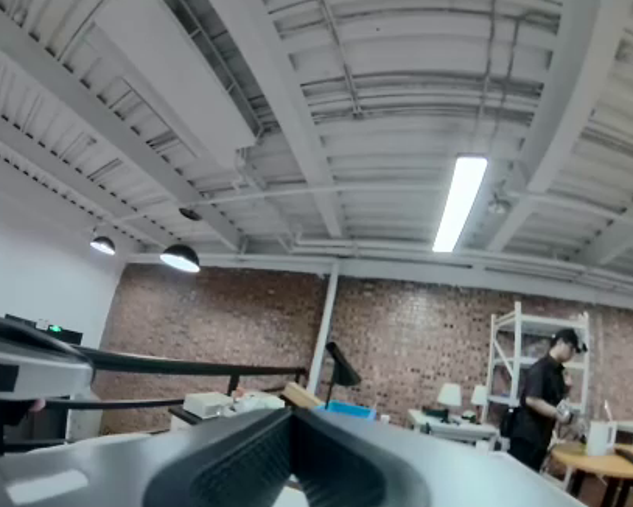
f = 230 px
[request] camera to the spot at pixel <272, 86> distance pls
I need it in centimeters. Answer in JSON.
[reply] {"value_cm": 141.9}
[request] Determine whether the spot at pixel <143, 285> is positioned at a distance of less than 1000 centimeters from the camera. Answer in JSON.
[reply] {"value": true}
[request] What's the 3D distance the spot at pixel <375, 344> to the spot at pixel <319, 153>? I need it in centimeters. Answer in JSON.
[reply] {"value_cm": 228.2}
